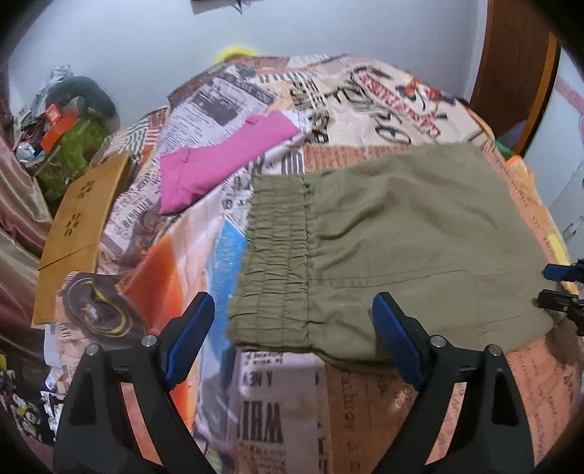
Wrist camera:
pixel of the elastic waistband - (274, 255)
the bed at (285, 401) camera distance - 11 cm
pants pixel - (383, 233)
